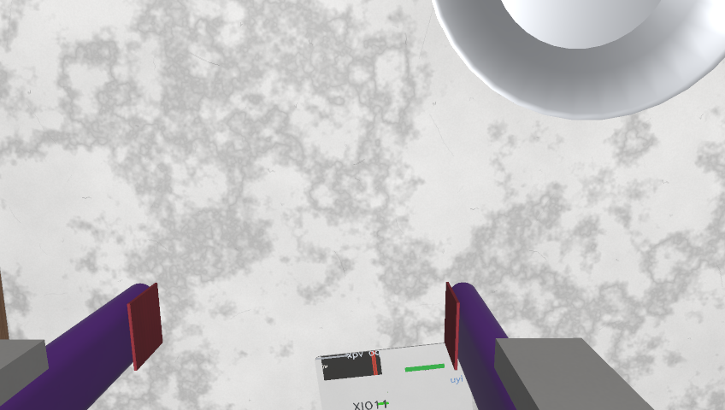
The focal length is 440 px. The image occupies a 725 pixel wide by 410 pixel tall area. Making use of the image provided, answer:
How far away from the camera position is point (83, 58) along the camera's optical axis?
221 millimetres

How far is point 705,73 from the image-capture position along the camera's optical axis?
20.1cm

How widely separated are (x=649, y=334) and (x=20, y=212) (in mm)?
348

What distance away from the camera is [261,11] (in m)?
0.216

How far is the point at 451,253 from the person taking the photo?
23.8 centimetres

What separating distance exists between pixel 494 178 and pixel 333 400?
0.154 meters

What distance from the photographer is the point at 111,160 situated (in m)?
0.230

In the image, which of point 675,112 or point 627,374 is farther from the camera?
point 627,374

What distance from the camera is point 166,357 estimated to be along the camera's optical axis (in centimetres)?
25.1

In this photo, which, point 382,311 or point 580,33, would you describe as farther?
point 382,311

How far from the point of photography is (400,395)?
0.831ft

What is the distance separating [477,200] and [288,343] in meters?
0.131

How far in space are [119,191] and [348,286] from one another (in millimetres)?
131

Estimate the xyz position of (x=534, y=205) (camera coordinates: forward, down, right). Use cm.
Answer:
(23.3, 0.0, 9.1)

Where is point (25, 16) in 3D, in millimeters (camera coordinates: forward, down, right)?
(217, -92, -165)

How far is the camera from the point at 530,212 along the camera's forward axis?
0.234m
